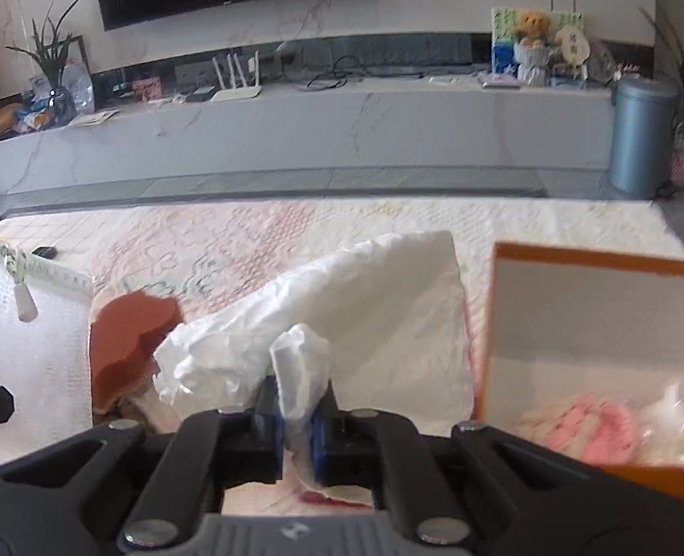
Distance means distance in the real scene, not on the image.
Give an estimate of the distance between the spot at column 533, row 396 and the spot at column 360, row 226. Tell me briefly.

approx 0.35m

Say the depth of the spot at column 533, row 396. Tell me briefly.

Somewhere near 0.39m.

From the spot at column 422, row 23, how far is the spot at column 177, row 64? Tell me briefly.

Just about 1.07m.

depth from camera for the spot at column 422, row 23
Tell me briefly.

1.76m.

